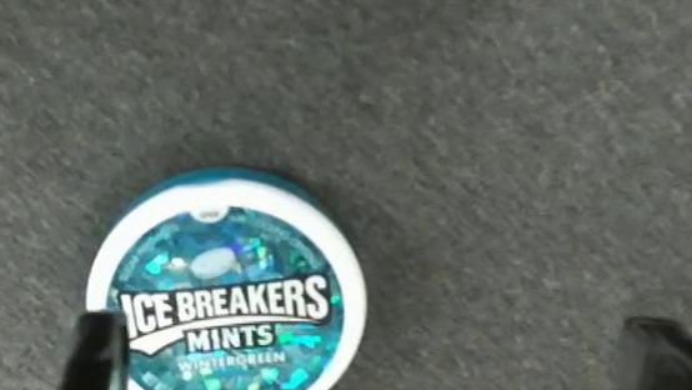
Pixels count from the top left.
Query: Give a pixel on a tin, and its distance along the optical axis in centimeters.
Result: column 229, row 296, 25.3 centimeters
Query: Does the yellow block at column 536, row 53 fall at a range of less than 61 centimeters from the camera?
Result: I don't see the yellow block anywhere in the frame.
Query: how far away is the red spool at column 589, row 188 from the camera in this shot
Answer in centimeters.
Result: I don't see the red spool anywhere in the frame.
